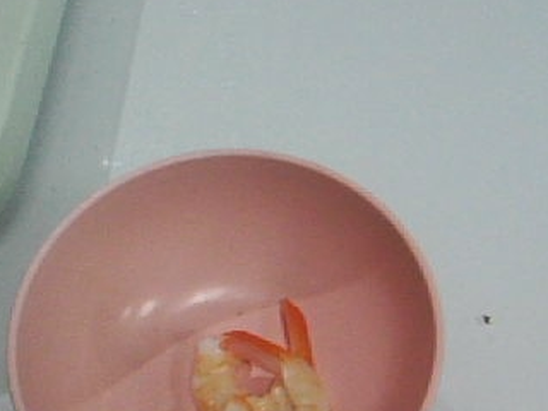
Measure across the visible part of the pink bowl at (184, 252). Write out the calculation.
True size ≈ 13.4 cm
Opposite edges: (25, 276), (427, 408)
Size in pixels = √((427 - 25)² + (408 - 276)²) = 423 px
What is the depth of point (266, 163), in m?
0.29
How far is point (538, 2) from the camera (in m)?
0.40
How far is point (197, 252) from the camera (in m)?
0.32
